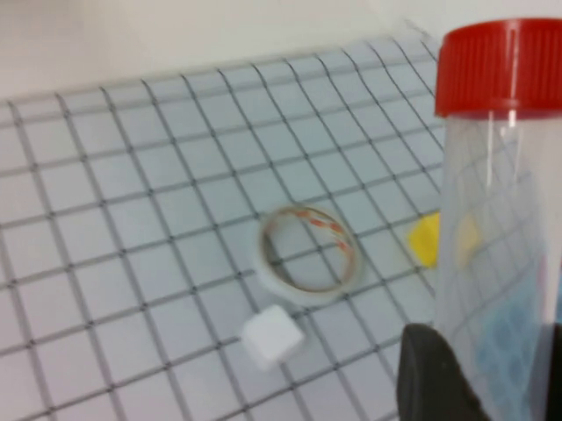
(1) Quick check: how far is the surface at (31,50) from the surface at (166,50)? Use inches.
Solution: 5.2
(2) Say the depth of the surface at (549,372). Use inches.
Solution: 4.2
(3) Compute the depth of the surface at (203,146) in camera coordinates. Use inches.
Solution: 20.4
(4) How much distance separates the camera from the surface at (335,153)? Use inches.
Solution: 21.9
